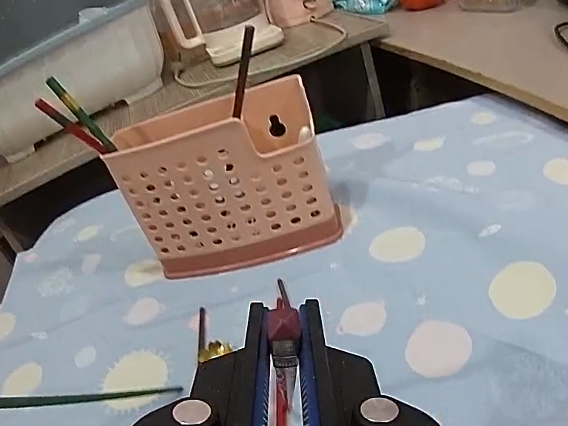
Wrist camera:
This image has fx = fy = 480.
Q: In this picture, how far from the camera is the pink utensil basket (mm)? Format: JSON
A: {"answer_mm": 412}
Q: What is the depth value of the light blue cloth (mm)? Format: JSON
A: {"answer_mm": 331}
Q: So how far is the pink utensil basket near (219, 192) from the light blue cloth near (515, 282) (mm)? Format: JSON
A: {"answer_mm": 255}
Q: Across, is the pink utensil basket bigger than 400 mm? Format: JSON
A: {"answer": false}
